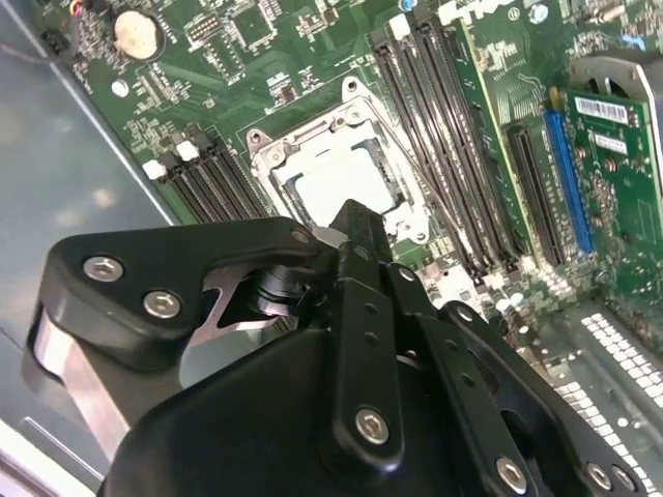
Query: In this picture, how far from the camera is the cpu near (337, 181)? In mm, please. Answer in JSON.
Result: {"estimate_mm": 222}
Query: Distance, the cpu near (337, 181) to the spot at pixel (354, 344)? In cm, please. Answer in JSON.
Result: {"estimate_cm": 15.3}
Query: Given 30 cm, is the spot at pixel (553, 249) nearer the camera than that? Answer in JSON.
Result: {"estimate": true}
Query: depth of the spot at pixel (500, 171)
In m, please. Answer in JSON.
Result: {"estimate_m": 0.208}
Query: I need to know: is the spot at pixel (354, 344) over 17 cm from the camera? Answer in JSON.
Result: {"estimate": false}
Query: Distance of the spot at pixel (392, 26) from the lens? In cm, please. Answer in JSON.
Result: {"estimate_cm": 18.0}
